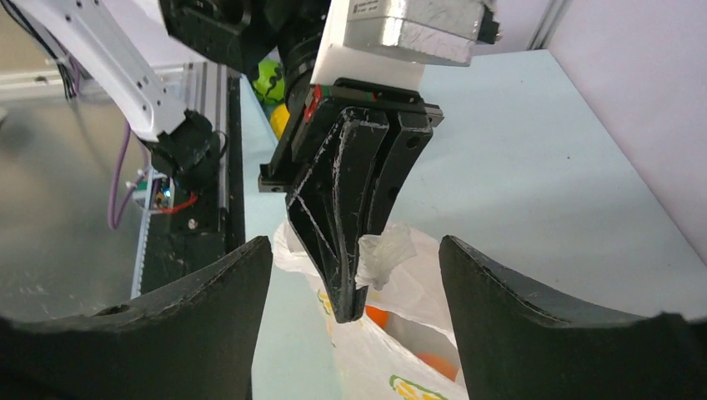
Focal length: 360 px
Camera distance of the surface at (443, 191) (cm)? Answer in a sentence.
The distance from the camera to the surface at (443, 191) is 61.6cm.
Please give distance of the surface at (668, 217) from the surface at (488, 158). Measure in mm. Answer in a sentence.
Taking depth into account, the surface at (668, 217) and the surface at (488, 158) are 312mm apart.
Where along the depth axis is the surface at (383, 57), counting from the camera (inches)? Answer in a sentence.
The surface at (383, 57) has a depth from the camera of 6.5in.
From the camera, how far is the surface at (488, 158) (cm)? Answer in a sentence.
Measured from the camera, the surface at (488, 158) is 65.6cm away.
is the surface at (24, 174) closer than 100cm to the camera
Yes
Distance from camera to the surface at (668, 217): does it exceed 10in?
Yes
